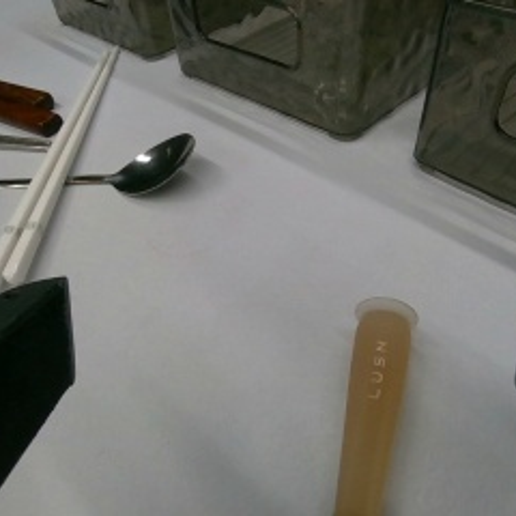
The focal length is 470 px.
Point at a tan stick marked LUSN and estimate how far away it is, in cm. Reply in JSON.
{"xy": [370, 413], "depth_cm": 13.4}
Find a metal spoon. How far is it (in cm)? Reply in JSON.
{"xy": [136, 168], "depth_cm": 23.4}
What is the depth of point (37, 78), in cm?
35.0
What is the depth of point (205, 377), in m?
0.163
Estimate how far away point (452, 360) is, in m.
0.156
